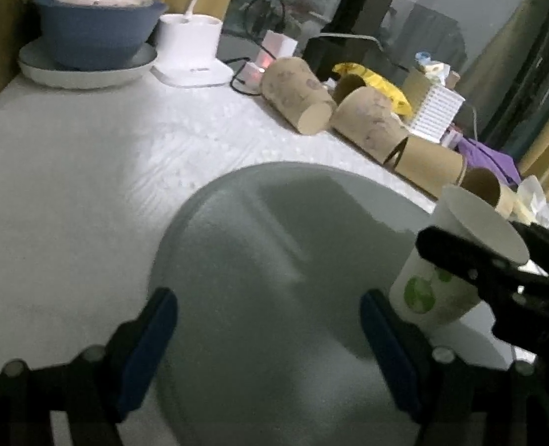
Could you estimate how much farther the spot at pixel (335, 38) is from the camera than the spot at pixel (167, 293)?
Options: 220 mm | 405 mm
405 mm
Which is further into the scene, the spot at pixel (228, 154) or the spot at pixel (289, 77)?
Options: the spot at pixel (289, 77) | the spot at pixel (228, 154)
the spot at pixel (289, 77)
How far does the camera sit from the spot at pixel (184, 111)?
Options: 282 mm | 76 mm | 40 mm | 147 mm
282 mm
